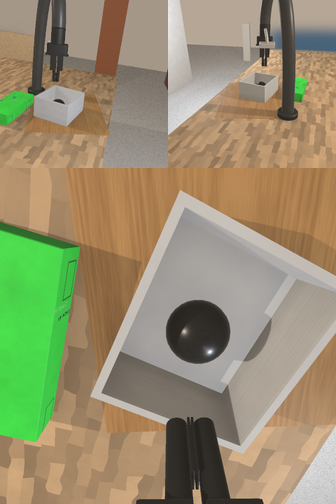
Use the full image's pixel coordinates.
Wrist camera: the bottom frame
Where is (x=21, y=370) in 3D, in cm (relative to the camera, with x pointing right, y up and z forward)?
(-14.5, -3.4, 25.3)

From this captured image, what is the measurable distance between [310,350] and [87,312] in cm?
22.0

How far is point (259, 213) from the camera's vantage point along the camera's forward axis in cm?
24.6

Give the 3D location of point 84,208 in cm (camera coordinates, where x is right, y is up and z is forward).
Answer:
(-7.9, 12.1, 24.3)

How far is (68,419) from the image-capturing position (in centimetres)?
33.4

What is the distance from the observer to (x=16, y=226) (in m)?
0.248

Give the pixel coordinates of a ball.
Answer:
(198,332)

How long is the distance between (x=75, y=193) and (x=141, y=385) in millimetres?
192

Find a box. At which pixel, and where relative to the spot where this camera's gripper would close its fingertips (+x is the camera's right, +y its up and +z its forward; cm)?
[31, 326], offset (-13.9, 6.1, 8.7)

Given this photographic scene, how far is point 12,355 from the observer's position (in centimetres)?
24.7

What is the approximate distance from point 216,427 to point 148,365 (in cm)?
10.1

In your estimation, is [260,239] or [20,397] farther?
[20,397]

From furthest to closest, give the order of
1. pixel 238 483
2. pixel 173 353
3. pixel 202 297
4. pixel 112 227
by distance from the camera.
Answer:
pixel 238 483 > pixel 173 353 > pixel 202 297 > pixel 112 227

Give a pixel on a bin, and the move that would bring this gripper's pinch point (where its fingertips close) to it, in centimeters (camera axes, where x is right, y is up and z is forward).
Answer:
[255,310], offset (8.2, 8.0, 12.9)

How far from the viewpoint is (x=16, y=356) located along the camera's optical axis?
0.811 feet

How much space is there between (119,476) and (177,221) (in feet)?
1.163

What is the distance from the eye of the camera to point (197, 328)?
22.1 cm

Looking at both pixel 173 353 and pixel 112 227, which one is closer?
pixel 112 227

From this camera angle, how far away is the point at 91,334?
0.949 feet

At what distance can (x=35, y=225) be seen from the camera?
24.8 centimetres
